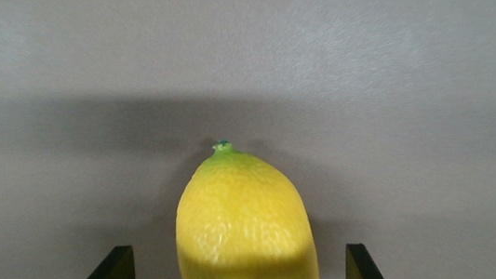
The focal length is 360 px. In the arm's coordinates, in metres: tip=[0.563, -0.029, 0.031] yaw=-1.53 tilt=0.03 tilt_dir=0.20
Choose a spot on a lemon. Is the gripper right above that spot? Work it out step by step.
Lemon: pixel (248, 248)
Where the gripper would land: (241, 250)
Error right in the image ≈ 0.005 m
Error up in the image ≈ 0.014 m
Image right, in the arm's axes = (cos(yaw), sin(yaw)) = (cos(-1.53), sin(-1.53)) = (0.041, -0.999)
Image up, in the arm's axes = (-sin(yaw), cos(yaw)) = (0.999, 0.041)
Move = error right × image right + error up × image up = 0.005 × (0.041, -0.999) + 0.014 × (0.999, 0.041) = (0.014, -0.004) m
Goal = tip + move = (0.563, -0.029) + (0.014, -0.004) = (0.577, -0.033) m
Length of the move = √(0.014² + (-0.004)²) = 0.015 m
Lined up (within 0.02 m)? 0.015 < 0.02, so yes
